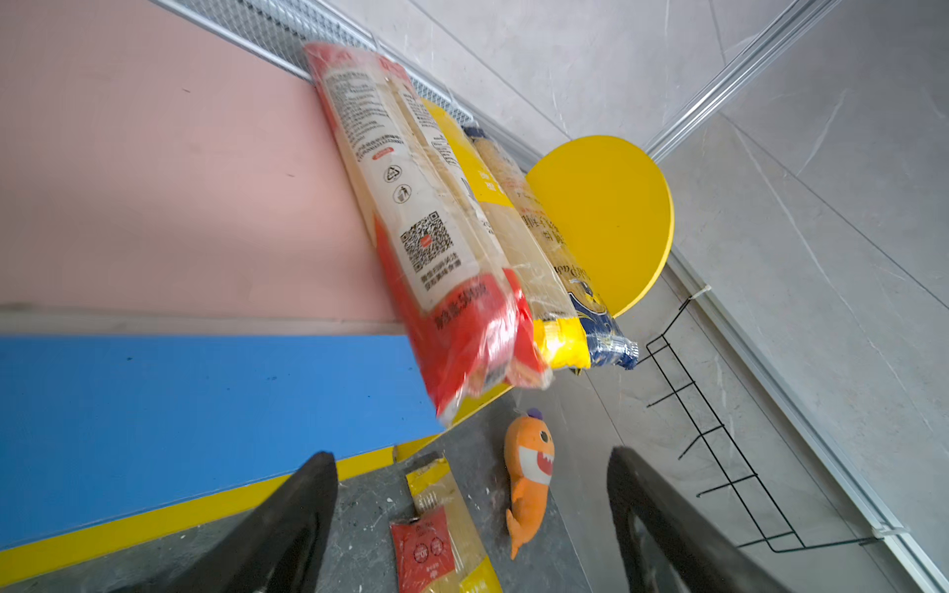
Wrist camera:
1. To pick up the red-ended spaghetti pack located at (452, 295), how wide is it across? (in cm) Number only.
5.2
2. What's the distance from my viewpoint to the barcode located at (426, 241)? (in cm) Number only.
15.9
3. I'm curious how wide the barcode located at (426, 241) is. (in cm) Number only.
2.2
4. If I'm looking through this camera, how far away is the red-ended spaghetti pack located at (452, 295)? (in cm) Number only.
14.5
